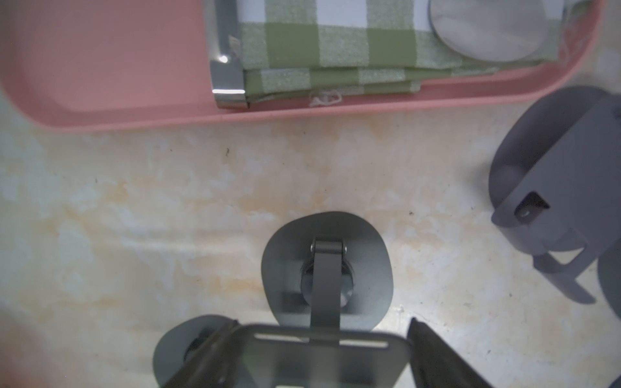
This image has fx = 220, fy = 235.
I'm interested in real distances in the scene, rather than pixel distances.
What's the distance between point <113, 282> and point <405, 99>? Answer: 0.209 m
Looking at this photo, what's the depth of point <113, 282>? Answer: 0.143 m
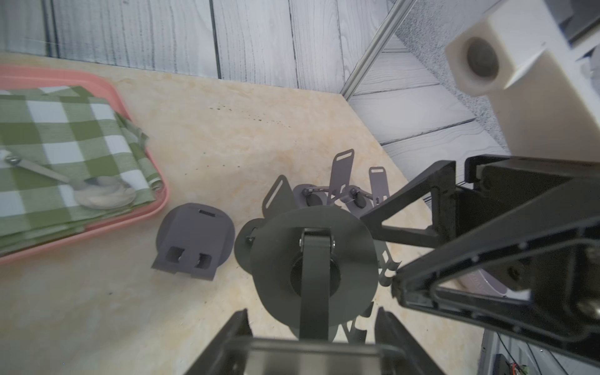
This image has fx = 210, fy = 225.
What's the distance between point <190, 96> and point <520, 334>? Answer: 0.459 m
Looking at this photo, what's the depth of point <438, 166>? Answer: 0.143 m
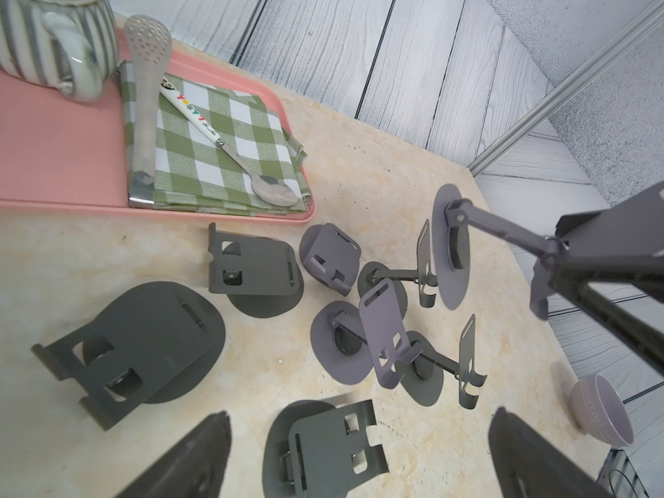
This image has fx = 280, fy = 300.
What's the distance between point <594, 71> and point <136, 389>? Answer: 0.929 m
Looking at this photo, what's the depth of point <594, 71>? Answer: 0.588 m
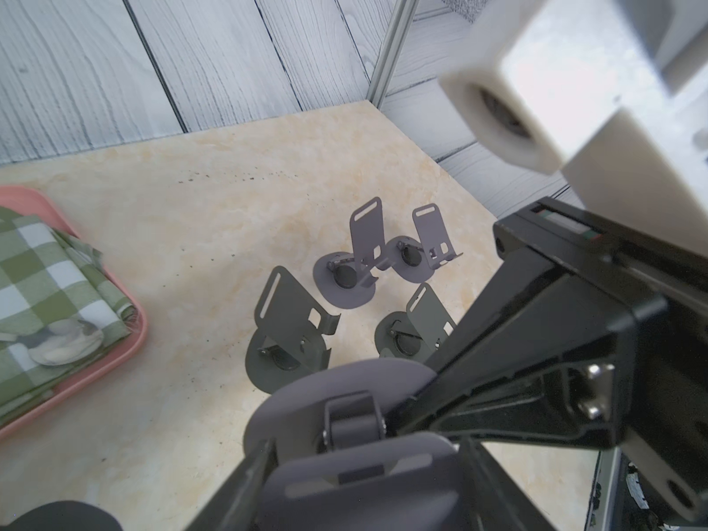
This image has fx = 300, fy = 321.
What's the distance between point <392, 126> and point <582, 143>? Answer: 0.680 m
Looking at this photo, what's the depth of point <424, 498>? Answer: 0.069 m
